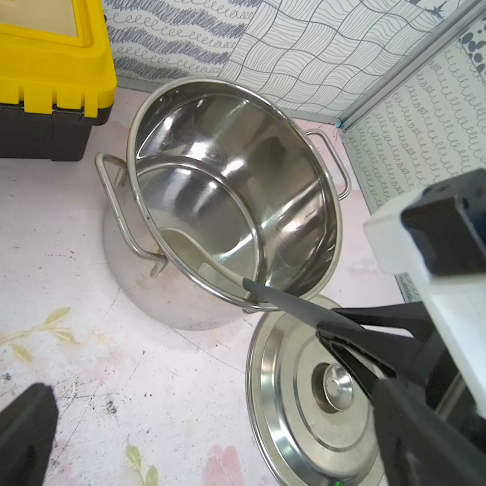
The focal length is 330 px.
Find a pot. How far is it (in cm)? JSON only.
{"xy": [221, 175], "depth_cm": 55.1}
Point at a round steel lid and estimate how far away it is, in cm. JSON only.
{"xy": [310, 410], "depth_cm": 45.6}
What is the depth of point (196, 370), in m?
0.422
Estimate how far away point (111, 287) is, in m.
0.417
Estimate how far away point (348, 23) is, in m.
0.596
